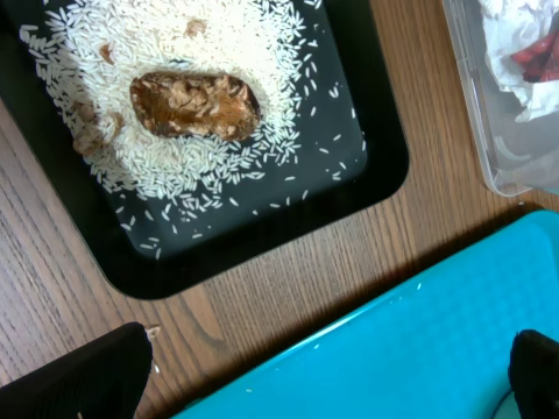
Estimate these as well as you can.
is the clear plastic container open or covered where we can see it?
open
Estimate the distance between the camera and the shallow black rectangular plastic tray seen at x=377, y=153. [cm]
26.5 centimeters
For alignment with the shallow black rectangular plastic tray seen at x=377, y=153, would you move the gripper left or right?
right
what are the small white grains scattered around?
They look like uncooked rice.
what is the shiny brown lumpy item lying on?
It's lying on the white grains in the black tray.
